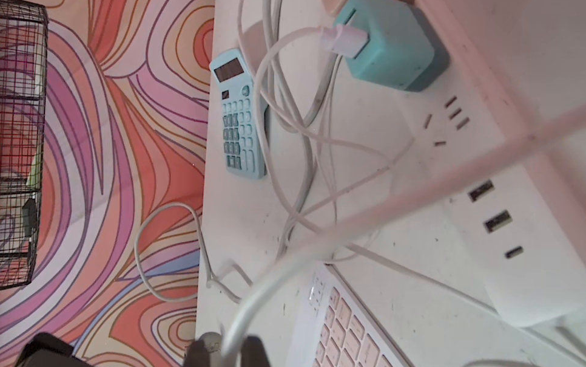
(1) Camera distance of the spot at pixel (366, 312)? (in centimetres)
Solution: 31.2
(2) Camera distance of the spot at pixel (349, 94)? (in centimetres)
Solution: 33.2
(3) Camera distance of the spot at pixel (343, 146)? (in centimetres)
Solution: 33.7
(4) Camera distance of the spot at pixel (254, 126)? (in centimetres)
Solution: 46.1
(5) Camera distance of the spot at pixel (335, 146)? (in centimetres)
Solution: 34.8
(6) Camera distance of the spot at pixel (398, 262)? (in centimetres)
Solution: 28.7
